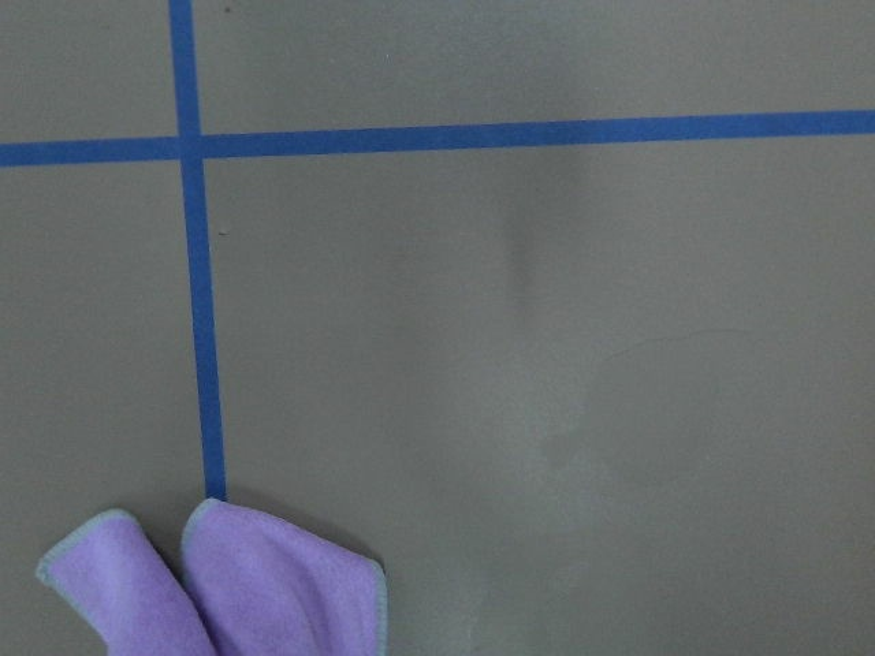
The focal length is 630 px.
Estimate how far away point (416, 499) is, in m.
0.302
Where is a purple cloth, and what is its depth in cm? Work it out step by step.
Pixel: (275, 591)
Edges: (40, 577), (383, 577)
Span in pixels = 383 - 40 = 343 px
Physical span: about 17.0 cm
Distance from the camera = focal length * physical span / span in pixels = 630 * 17.0 / 343 = 31.2 cm
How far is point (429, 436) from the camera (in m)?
0.297
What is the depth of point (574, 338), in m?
0.289
